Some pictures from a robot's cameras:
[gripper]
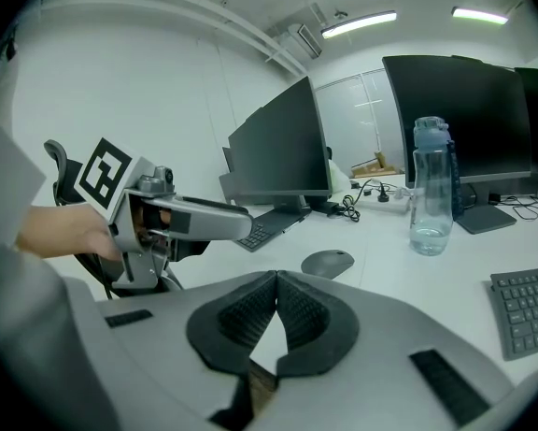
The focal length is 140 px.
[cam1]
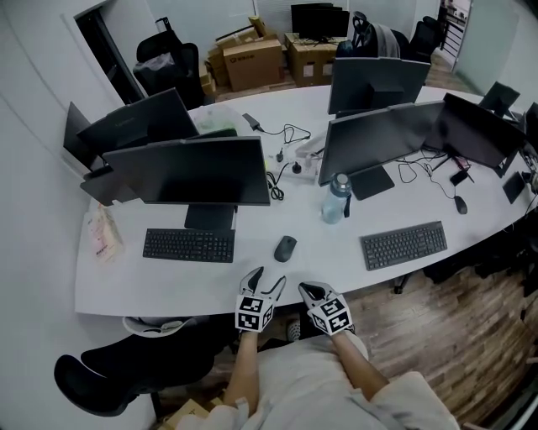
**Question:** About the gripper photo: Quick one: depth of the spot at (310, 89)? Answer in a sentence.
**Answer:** The spot at (310, 89) appears at a camera distance of 0.267 meters.

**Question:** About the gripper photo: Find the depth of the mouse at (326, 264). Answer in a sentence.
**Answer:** By my estimate, the mouse at (326, 264) is 0.259 meters from the camera.

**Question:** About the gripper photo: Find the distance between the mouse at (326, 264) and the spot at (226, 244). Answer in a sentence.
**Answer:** The direct distance between the mouse at (326, 264) and the spot at (226, 244) works out to 0.349 meters.

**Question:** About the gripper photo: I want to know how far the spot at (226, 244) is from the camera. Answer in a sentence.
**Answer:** The camera sees the spot at (226, 244) at a depth of 0.490 meters.

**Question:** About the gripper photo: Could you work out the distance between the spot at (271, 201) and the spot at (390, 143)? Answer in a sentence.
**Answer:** The spot at (390, 143) lies at a distance from the spot at (271, 201) of about 2.489 meters.

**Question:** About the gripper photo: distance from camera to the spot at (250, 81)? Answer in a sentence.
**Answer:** Relative to the camera, the spot at (250, 81) sits at a depth of 1.525 meters.

